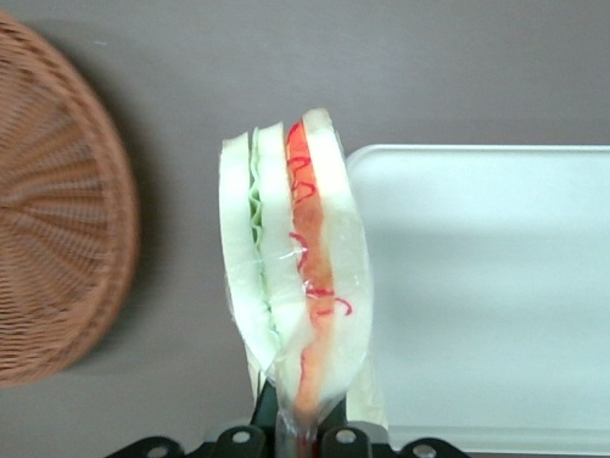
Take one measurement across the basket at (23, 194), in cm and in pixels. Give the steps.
True size ≈ 24.8 cm
Edge pixels: (45, 40), (45, 376)
Size in pixels = 376 - 40 = 336 px
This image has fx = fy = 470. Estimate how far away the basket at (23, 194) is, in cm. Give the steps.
Depth = focal length · true size / size in pixels = 470 · 24.8 / 336 = 34.7 cm
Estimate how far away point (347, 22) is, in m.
0.353
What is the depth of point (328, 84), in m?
0.363
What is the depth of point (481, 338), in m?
0.400
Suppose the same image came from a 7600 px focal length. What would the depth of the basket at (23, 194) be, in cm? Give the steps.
Depth = focal length · true size / size in pixels = 7600 · 24.8 / 336 = 561.0 cm
